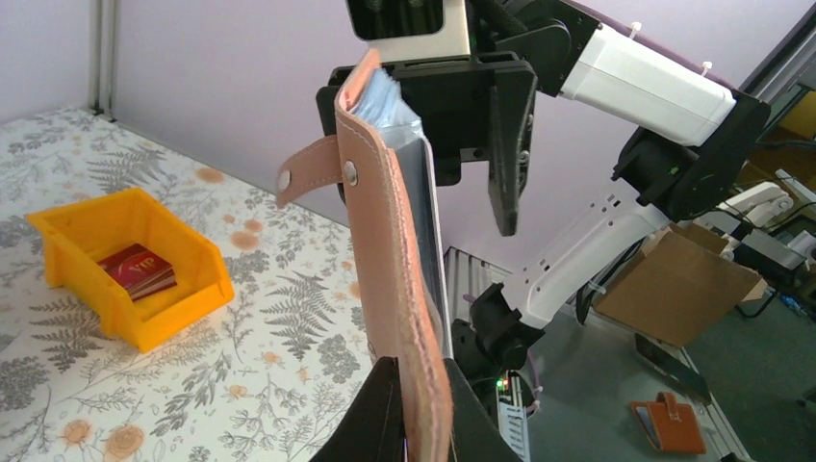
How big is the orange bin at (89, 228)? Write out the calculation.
Actual size ≈ 18.4 cm
Edge pixels: (65, 206), (195, 321)
Size in pixels = sqrt((195 - 65)^2 + (321 - 206)^2) = 174 px
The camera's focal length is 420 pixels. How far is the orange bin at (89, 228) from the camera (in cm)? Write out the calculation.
Depth = focal length * actual size / size in pixels = 420 * 18.4 / 174 = 44.4 cm
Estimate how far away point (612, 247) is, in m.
0.456
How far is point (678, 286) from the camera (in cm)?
84.4
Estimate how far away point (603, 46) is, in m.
0.299
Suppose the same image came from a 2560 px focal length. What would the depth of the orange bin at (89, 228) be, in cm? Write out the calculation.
Depth = focal length * actual size / size in pixels = 2560 * 18.4 / 174 = 270.7 cm
